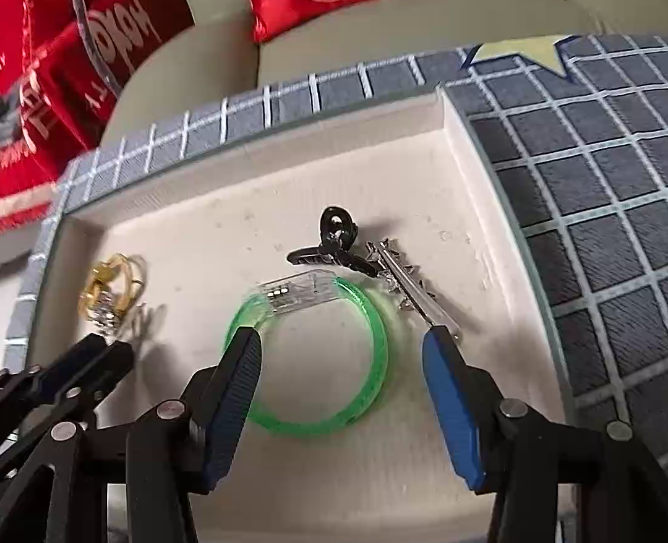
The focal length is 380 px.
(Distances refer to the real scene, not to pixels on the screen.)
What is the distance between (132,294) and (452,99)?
0.727ft

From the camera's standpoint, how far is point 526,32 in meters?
0.357

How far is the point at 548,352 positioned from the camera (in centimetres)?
11.8

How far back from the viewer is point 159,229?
0.794 ft

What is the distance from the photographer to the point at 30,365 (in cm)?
18.9

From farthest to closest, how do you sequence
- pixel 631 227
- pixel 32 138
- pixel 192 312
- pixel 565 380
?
pixel 32 138 → pixel 192 312 → pixel 631 227 → pixel 565 380

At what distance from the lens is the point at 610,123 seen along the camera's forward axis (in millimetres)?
181

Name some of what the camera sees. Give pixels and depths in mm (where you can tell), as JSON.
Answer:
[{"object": "green bangle", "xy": [313, 357]}, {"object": "silver hair clip", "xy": [412, 292], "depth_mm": 168}]

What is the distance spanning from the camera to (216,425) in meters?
0.077

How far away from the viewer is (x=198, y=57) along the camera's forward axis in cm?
50.7

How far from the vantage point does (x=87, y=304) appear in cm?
22.3

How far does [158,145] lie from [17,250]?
1.207 metres

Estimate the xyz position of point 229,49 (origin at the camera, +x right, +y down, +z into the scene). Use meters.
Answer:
(-0.175, -0.364, 0.535)

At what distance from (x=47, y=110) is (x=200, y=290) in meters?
0.706

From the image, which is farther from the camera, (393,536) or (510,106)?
(510,106)

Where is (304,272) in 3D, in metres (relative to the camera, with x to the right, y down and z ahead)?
(-0.015, 0.001, 0.193)

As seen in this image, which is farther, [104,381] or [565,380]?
[104,381]

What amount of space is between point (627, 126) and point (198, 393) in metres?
0.267
